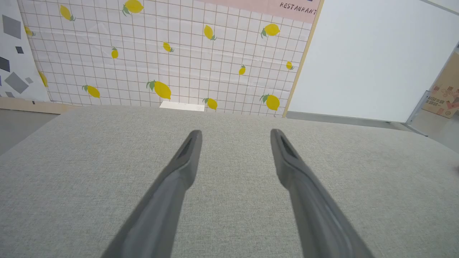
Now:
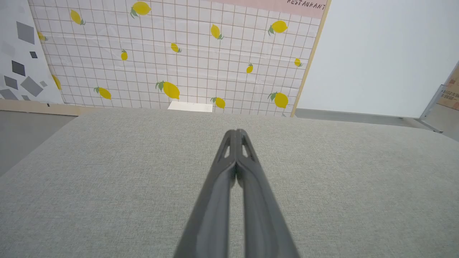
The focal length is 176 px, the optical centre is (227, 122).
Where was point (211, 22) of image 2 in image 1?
[205, 23]
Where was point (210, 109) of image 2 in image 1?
[202, 110]
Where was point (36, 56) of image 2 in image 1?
[22, 52]
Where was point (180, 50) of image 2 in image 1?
[172, 49]
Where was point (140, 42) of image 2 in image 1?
[131, 40]
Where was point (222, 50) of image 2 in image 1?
[215, 51]
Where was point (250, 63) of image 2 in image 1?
[243, 65]
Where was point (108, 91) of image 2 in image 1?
[97, 90]
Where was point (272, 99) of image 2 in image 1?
[264, 101]
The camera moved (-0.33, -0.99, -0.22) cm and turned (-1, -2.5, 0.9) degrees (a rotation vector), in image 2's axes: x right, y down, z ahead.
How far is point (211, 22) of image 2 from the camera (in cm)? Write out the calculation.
Same point in image 1: (205, 23)
Lens distortion: small
Without the rotation = (205, 23) rotated by (1, 2.5, -0.9) degrees = (211, 20)
Shift in y = 20 - 22 = -2 px, too small to triangulate
Depth by eye: about 75.7 cm
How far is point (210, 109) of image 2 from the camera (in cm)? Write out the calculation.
Same point in image 1: (202, 110)
Lens distortion: small
Without the rotation = (202, 110) rotated by (1, 2.5, -0.9) degrees = (210, 107)
Shift in y = 107 - 109 = -2 px, too small to triangulate
Depth by eye: about 91.3 cm
